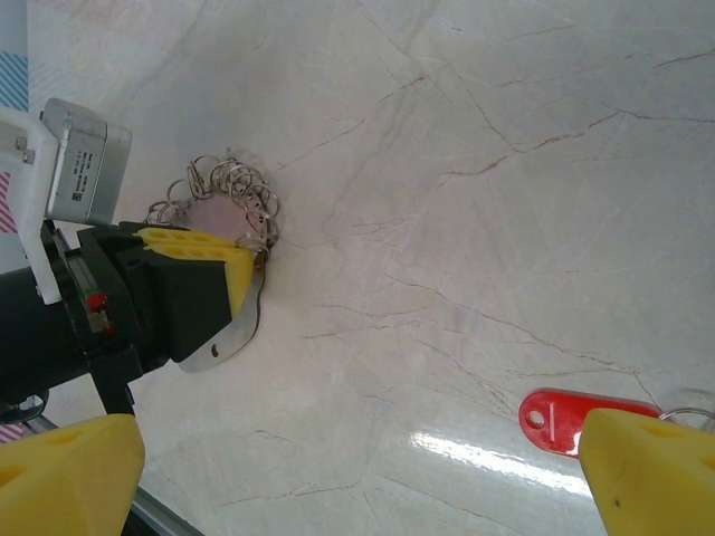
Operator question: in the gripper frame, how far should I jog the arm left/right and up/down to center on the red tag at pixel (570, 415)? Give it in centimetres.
Move 7.5 centimetres to the right and 4.2 centimetres down.
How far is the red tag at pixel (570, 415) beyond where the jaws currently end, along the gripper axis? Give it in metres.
Around 0.048 metres to go.
